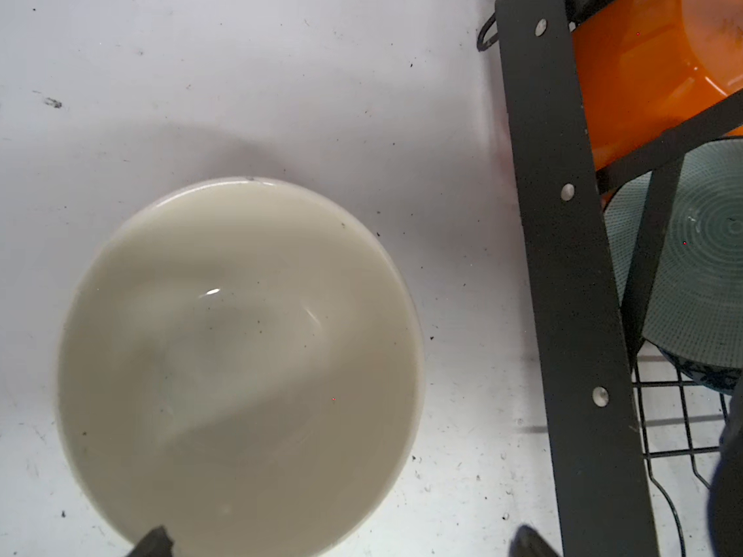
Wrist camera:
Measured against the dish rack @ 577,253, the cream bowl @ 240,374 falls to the left in the image.
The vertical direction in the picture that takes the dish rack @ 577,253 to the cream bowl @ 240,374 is down.
